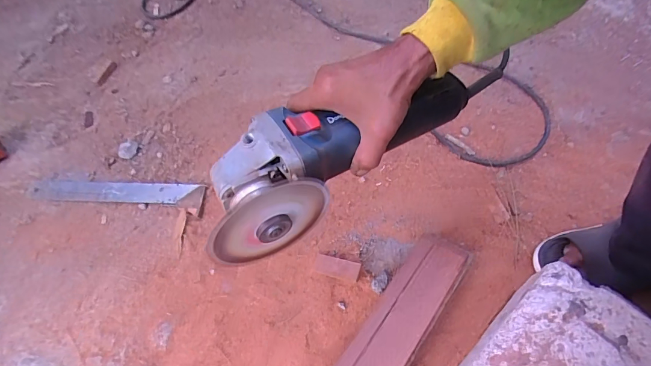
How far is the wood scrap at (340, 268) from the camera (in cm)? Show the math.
Edges: (314, 263), (360, 274)
Physical size ≈ 6.5 cm
Apparent size = √((360 - 314)² + (274 - 263)²) = 47 px
Focal length ≈ 360 px
Depth = focal length · physical size / apparent size = 360 · 6.5 / 47 = 49.8 cm
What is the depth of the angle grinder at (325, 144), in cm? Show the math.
Edges: (229, 264), (507, 51)
Physical size ≈ 33.2 cm
Apparent size = √((507 - 229)² + (264 - 51)²) = 350 px
Depth = focal length · physical size / apparent size = 360 · 33.2 / 350 = 34.1 cm
